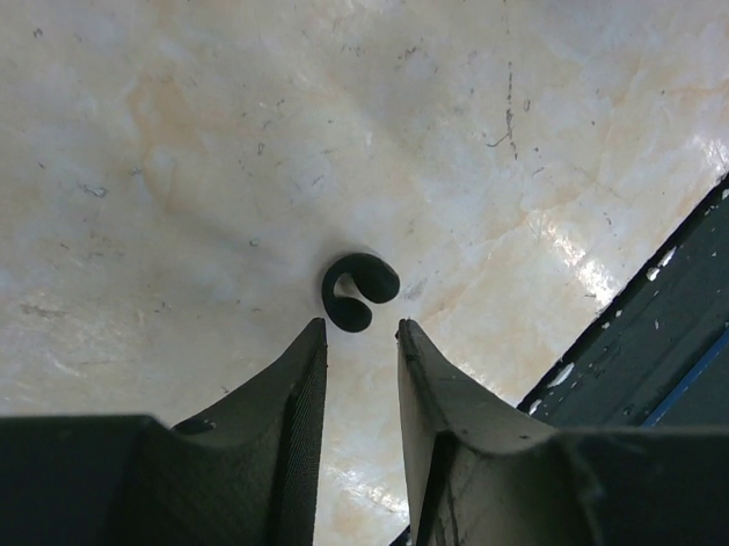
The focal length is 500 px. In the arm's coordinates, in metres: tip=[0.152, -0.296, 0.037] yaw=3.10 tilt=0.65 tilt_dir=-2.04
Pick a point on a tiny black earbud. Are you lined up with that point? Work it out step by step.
Tiny black earbud: pixel (373, 274)
Going straight down, the gripper lands at: (340, 304)
Offset right in the picture: about 0.011 m
Offset up in the picture: about 0.010 m
Picture right, in the arm's axes = (cos(yaw), sin(yaw)) = (cos(3.10), sin(3.10)) = (-0.999, 0.042)
Picture up, in the arm's axes = (-sin(yaw), cos(yaw)) = (-0.042, -0.999)
Move = offset right * picture right + offset up * picture up = 0.011 * (-0.999, 0.042) + 0.010 * (-0.042, -0.999) = (-0.011, -0.010) m
Target = tip + move = (0.152, -0.296) + (-0.011, -0.010) = (0.141, -0.306) m
Distance to move = sqrt((-0.011)^2 + (-0.010)^2) = 0.015 m
Lined up (within 0.02 m)? 0.015 < 0.02, so yes
